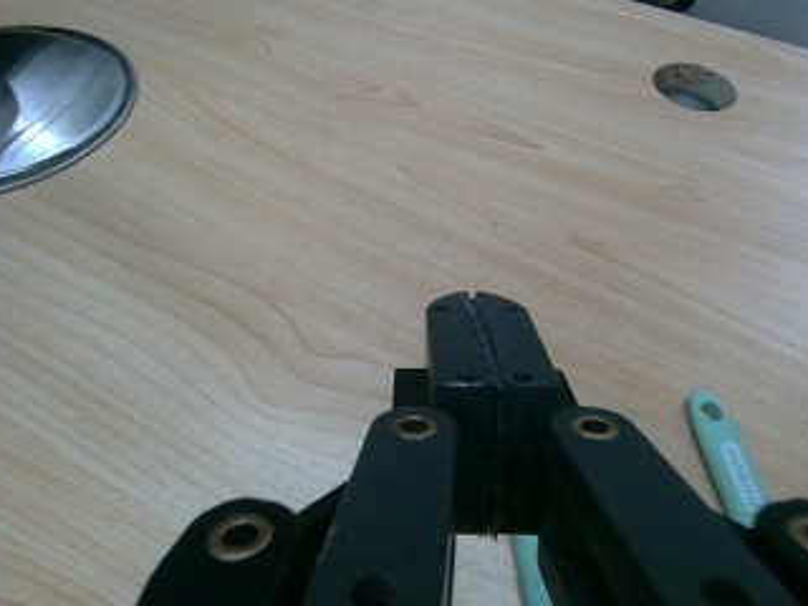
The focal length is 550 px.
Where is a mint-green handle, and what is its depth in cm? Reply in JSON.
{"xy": [728, 463], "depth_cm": 18.3}
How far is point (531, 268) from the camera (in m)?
0.24
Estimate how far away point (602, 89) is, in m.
0.32
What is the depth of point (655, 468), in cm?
6.4
